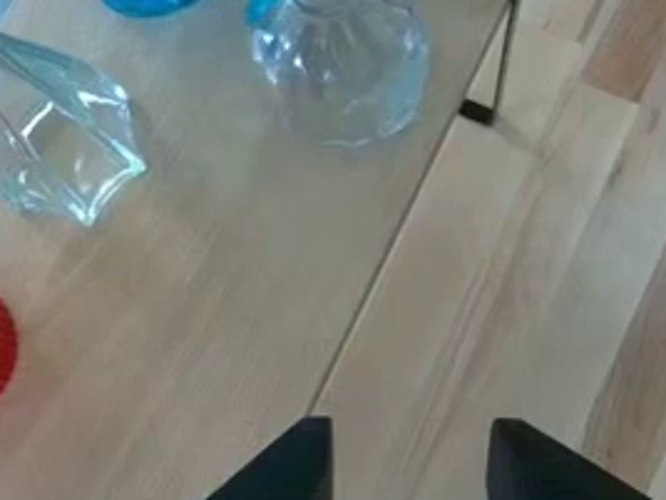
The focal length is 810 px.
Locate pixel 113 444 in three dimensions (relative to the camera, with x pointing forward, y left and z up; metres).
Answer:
(0.308, 0.085, -0.075)

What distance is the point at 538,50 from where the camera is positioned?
0.483 m

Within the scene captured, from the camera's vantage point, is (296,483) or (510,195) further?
(510,195)

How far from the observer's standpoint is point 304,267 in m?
0.316

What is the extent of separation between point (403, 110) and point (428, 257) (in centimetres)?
15.2

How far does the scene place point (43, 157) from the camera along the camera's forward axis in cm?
31.1

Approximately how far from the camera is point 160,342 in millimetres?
316

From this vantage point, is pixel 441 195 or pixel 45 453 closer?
pixel 45 453

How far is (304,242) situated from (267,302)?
0.028 m

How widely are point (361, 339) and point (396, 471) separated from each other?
2.98 inches

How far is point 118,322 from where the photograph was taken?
1.049 feet

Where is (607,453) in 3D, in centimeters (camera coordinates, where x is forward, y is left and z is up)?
(42.2, -14.8, -11.0)

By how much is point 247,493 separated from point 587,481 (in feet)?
0.117

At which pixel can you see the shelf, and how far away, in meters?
(219, 284), 0.318 meters

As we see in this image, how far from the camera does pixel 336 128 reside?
1.064ft

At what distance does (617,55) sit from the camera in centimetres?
47.6

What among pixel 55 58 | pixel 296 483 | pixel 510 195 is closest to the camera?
pixel 296 483

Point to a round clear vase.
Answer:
(344, 50)

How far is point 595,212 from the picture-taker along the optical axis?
1.492 ft
